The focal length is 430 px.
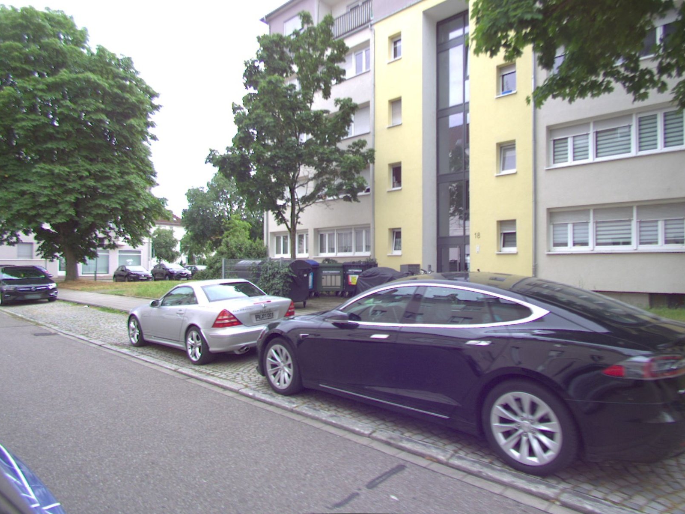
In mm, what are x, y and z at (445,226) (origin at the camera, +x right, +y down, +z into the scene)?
(4587, -1297, 18777)

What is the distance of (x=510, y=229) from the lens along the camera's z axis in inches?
596

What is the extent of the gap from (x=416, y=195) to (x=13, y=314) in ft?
49.2

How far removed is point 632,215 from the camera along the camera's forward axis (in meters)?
12.6

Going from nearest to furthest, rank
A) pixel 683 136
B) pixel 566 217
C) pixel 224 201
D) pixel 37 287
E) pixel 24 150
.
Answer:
pixel 683 136 < pixel 566 217 < pixel 37 287 < pixel 24 150 < pixel 224 201

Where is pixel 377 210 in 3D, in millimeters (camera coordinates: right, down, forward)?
(1561, -1991, 18973)

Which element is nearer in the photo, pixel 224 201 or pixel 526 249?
pixel 526 249

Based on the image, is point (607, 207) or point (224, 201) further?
point (224, 201)

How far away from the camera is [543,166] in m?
14.1

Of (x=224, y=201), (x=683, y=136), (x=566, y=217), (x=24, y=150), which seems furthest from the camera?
(x=224, y=201)

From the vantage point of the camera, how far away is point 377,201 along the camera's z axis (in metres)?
19.0

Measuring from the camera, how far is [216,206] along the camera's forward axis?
61.7 m

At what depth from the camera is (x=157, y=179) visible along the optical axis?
106 feet

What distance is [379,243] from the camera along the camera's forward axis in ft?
61.9

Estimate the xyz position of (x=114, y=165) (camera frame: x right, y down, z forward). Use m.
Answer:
(-14.58, -5.74, 27.82)

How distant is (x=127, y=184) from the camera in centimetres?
2646

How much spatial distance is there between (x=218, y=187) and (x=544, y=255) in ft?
163

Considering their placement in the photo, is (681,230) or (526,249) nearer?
(681,230)

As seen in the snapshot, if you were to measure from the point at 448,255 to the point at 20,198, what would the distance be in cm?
2386

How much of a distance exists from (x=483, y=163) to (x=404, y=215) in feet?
12.8

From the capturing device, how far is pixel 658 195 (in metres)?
12.0

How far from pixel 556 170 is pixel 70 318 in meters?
15.9

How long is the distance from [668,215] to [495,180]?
5.26m
